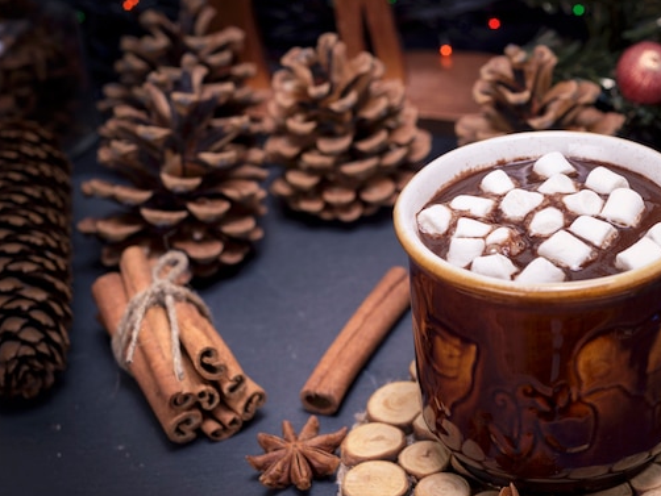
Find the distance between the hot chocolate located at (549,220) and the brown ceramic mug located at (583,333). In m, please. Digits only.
0.038
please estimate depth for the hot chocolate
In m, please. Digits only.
0.446
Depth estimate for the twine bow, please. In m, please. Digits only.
0.525
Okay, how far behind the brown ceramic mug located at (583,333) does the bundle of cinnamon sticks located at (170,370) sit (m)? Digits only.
0.080
